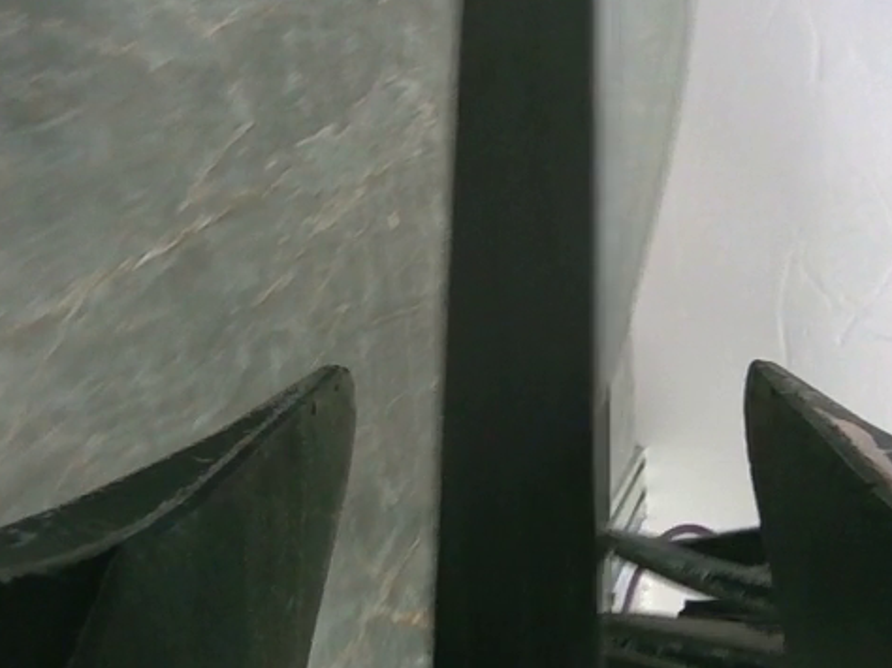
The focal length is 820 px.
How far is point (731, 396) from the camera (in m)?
0.767
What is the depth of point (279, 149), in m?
0.218
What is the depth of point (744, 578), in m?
0.186
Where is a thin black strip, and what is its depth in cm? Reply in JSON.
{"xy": [524, 495], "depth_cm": 8.6}
